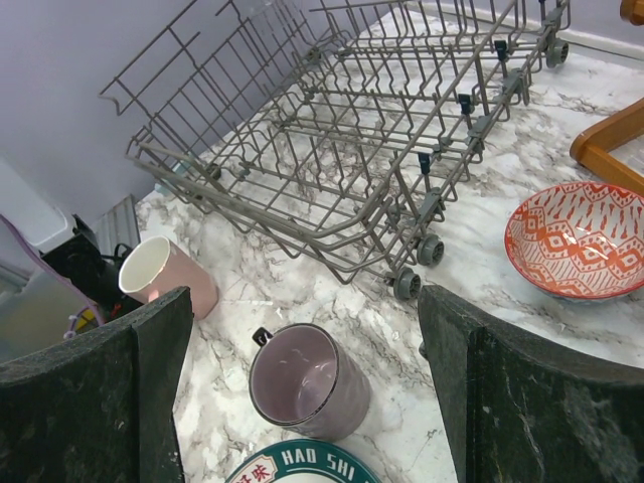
Imagine showing someone this image flipped left-to-right; which object would they see farther left, the pink mug at pixel (x=159, y=254) or the mauve mug at pixel (x=309, y=389)?
the mauve mug
Tap the mauve mug at pixel (x=309, y=389) on its right side, camera view. Does the mauve mug at pixel (x=309, y=389) end up closer or farther, relative to the pink mug at pixel (x=159, y=254)?
closer
